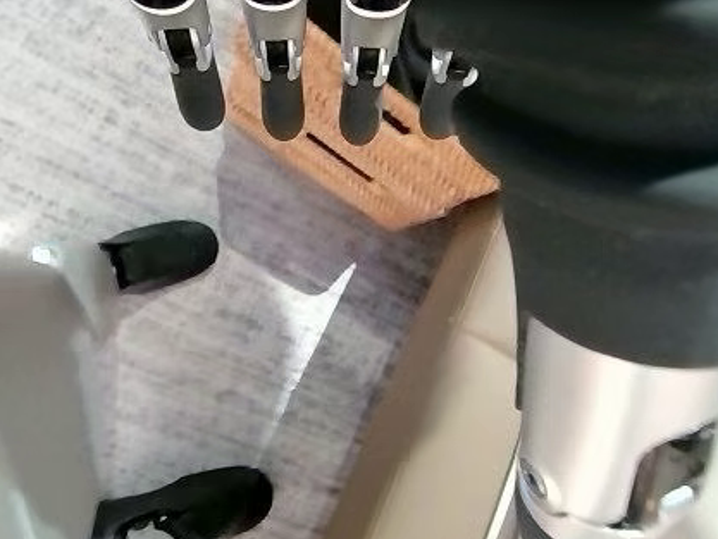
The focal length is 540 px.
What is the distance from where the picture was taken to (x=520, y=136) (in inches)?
2.40

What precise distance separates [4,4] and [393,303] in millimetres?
545

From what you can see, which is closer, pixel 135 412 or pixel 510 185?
pixel 510 185

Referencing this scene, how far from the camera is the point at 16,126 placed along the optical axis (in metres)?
0.517

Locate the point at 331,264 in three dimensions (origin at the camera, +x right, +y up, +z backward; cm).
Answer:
(-3.4, 0.8, -64.7)

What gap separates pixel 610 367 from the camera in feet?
0.219

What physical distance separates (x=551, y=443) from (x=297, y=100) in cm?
13.1

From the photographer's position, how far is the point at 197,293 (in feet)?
1.902

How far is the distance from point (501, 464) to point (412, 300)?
0.289 metres

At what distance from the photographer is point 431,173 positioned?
502mm

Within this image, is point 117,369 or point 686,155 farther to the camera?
point 117,369

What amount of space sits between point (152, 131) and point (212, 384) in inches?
11.32

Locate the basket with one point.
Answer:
(352, 154)

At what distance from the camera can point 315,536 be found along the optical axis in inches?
24.30

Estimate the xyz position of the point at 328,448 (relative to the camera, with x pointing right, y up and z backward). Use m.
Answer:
(-0.037, -0.205, -0.629)

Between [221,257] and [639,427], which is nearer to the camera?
[639,427]

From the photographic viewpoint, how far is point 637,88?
5.0 cm

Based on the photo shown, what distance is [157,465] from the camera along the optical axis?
0.553 metres
